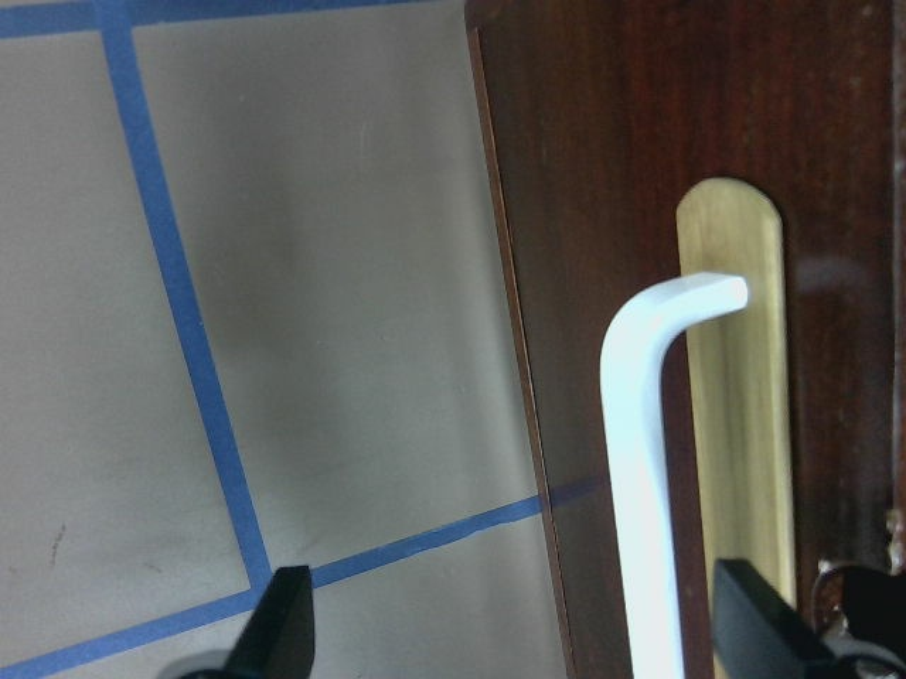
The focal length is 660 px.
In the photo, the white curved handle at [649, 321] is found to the right of the gripper.
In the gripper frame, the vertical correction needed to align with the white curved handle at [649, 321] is 0.064 meters up.
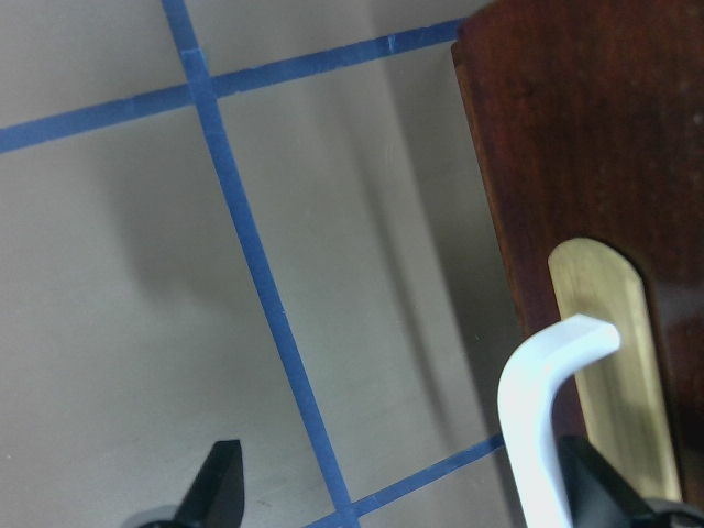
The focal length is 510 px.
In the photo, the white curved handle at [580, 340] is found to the right of the gripper.
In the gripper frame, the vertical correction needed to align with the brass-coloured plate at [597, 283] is 0.051 meters up.
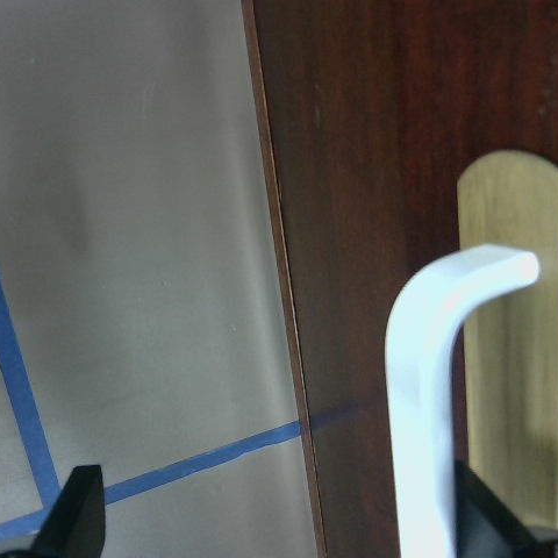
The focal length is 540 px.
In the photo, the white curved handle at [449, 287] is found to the right of the gripper.
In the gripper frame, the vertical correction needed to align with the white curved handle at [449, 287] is 0.061 meters up.
